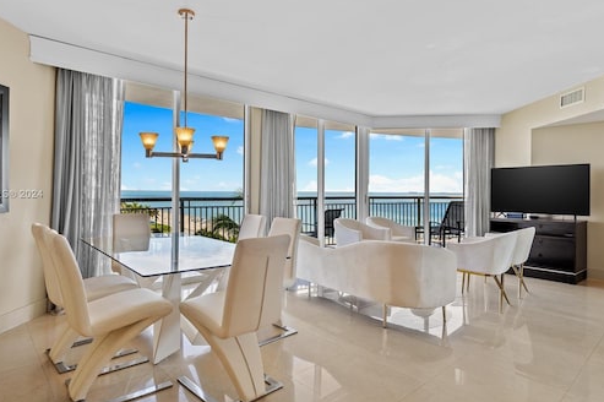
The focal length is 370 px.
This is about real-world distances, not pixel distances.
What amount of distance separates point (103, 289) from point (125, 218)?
126 centimetres

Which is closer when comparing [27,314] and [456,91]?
[27,314]

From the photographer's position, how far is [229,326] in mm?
2019

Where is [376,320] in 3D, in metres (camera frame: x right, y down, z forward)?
(0.71, 1.15, 3.68)

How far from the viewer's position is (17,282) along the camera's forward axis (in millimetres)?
3229

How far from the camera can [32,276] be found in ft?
11.1

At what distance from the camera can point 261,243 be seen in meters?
2.02

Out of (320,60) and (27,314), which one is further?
(320,60)

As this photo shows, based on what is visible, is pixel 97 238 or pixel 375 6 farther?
pixel 97 238

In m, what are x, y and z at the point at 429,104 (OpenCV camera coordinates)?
(2.05, -1.56, 6.20)

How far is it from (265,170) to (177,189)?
1369 mm

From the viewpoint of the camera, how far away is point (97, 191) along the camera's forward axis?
3817mm

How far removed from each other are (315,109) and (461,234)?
12.0 ft

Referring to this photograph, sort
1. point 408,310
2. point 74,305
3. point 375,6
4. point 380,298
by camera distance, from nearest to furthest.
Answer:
point 74,305
point 375,6
point 380,298
point 408,310

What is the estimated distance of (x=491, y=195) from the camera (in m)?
6.33

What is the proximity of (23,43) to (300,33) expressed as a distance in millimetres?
2501

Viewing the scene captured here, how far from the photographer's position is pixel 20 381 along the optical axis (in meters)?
2.31

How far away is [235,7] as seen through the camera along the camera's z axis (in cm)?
284

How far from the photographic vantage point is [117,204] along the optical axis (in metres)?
3.98

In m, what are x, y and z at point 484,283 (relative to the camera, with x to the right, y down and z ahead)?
(2.44, 1.11, 5.23)

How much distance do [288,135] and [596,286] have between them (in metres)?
4.61

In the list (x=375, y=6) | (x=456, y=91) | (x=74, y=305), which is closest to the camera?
(x=74, y=305)

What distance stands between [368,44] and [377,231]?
2458 millimetres
